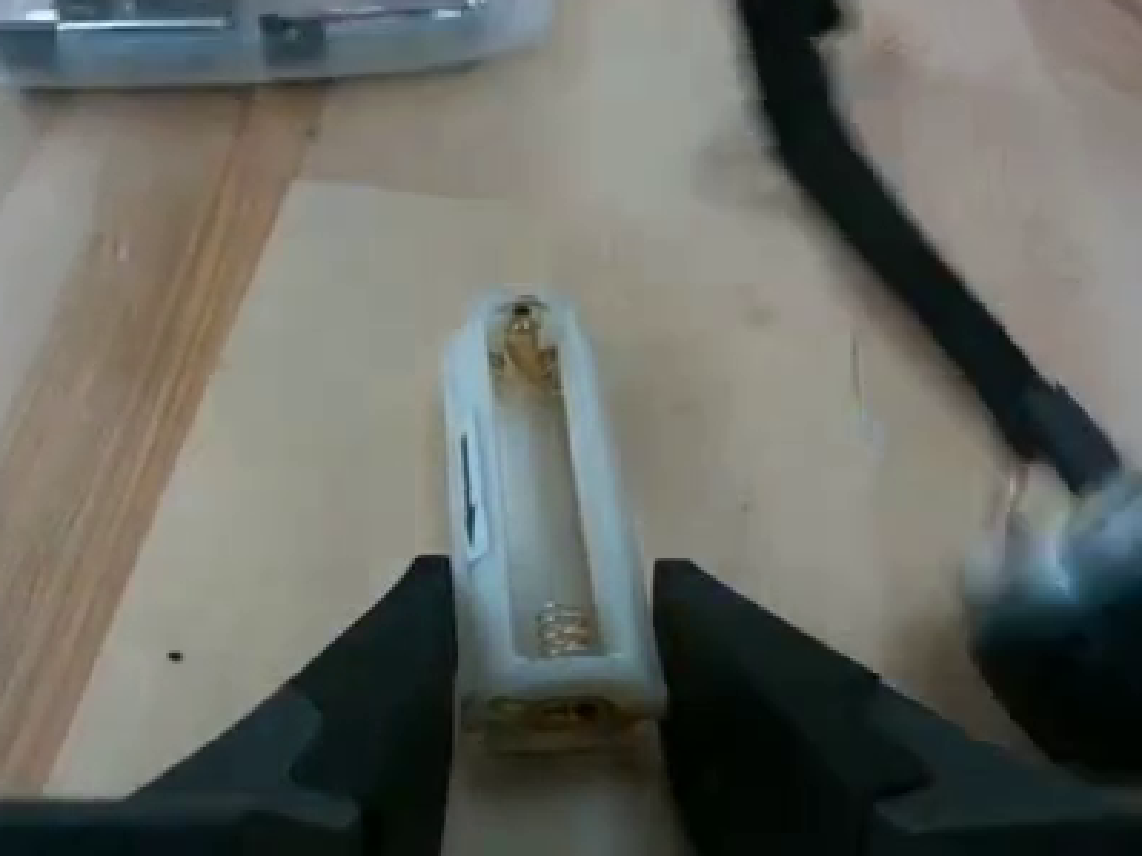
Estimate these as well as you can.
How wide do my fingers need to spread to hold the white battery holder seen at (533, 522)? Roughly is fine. approximately 2 cm
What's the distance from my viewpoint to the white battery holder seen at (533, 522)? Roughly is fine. approximately 10 cm
